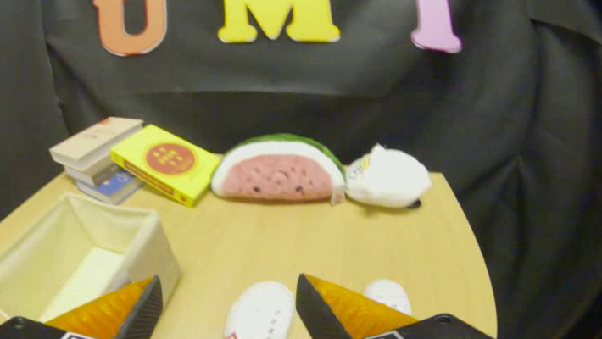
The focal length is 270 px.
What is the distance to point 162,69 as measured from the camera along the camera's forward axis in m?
0.740

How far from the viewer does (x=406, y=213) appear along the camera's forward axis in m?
0.591

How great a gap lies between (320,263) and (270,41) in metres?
0.662

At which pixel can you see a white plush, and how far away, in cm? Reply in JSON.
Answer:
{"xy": [387, 178], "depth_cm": 56.3}

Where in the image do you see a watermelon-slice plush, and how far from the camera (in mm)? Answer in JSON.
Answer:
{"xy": [279, 170], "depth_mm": 564}

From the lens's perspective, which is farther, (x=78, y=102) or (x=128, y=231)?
(x=78, y=102)

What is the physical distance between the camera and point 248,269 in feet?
1.390

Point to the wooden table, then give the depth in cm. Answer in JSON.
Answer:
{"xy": [279, 239], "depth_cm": 50.1}

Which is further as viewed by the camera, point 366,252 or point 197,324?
point 366,252

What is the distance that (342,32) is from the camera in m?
0.681

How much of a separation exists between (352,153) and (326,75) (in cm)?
28.7

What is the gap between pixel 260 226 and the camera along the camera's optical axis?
535 millimetres

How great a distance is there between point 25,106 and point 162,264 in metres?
1.001

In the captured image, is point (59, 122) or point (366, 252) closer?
point (366, 252)

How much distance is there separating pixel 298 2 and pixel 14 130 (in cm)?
114.5

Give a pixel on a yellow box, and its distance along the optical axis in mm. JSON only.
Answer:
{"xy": [165, 163], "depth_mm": 582}

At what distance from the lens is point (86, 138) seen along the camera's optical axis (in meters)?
0.599

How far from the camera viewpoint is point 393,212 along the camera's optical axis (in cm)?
59.2

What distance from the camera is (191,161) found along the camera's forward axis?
620 millimetres

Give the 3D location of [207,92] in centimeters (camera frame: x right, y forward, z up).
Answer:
(-28.1, 77.7, 27.3)

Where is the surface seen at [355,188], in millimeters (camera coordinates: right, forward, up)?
(125, 608, -49)

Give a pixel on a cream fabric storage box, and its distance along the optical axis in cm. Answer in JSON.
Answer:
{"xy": [82, 256], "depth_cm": 35.8}
